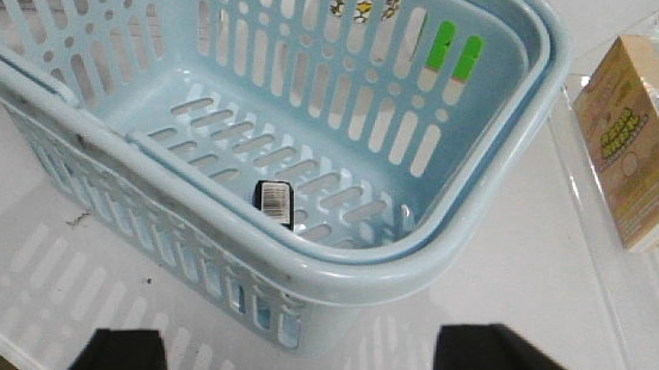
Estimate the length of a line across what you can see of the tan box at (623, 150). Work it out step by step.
Physical size ~ 16.5 cm
Edge pixels: (623, 36), (623, 245)
Size in pixels = 245 - 36 = 209 px
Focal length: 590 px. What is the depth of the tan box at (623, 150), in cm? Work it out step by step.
Distance from the camera = focal length * physical size / size in pixels = 590 * 16.5 / 209 = 46.6 cm
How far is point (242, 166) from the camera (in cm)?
47.0
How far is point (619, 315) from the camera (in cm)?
43.4
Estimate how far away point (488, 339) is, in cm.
10.5
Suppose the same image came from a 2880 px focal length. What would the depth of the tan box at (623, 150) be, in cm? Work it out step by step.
Distance from the camera = focal length * physical size / size in pixels = 2880 * 16.5 / 209 = 227.4 cm
